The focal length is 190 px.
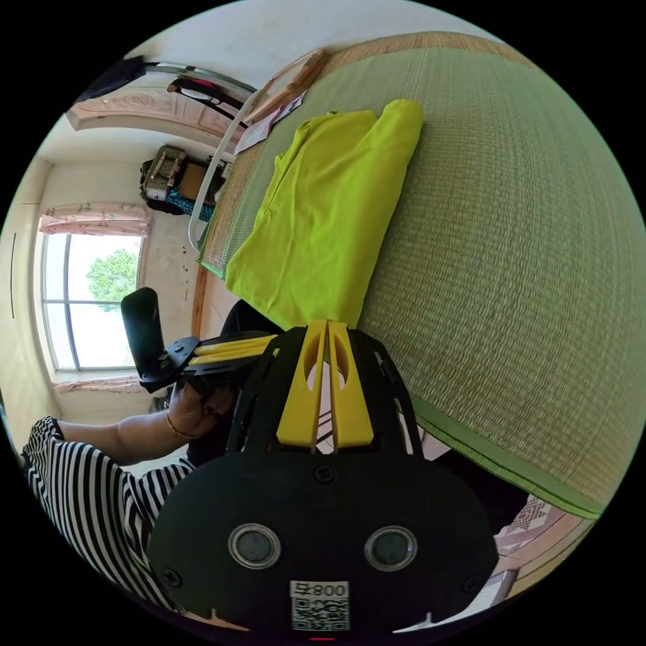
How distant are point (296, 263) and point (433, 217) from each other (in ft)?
0.725

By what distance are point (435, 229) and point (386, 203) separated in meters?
0.072

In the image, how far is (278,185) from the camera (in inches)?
12.81

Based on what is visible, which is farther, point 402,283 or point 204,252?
point 204,252

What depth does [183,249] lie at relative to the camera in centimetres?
244.8

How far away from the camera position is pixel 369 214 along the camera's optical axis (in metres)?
0.216

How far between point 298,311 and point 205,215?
2897 mm

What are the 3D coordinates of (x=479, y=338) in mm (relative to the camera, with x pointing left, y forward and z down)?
(-165, 163, 11)

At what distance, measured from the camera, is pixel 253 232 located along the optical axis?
0.366 meters

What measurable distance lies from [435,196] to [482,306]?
156 mm

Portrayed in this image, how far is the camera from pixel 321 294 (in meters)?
0.270

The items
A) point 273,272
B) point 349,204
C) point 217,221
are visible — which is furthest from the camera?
point 217,221

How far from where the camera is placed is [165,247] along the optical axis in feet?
7.368

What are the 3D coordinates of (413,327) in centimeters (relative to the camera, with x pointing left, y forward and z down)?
(-10.6, 21.3, 0.0)

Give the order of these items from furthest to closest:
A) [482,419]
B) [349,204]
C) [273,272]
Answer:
1. [273,272]
2. [349,204]
3. [482,419]

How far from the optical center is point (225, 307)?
2286mm

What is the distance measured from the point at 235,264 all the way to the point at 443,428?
494 mm

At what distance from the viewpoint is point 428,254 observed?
201mm

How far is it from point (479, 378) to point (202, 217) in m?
3.161

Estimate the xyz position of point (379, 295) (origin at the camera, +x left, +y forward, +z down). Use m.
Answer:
(-0.072, 0.242, -0.042)

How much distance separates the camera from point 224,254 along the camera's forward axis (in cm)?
55.4

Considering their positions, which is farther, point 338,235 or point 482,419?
point 338,235

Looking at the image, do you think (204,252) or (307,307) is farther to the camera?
(204,252)
